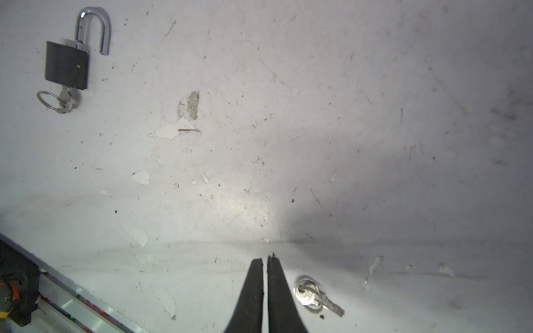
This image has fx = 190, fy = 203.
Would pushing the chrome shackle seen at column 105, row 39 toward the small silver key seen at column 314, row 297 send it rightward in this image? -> yes
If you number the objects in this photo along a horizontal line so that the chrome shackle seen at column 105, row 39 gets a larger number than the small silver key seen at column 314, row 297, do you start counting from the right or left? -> right
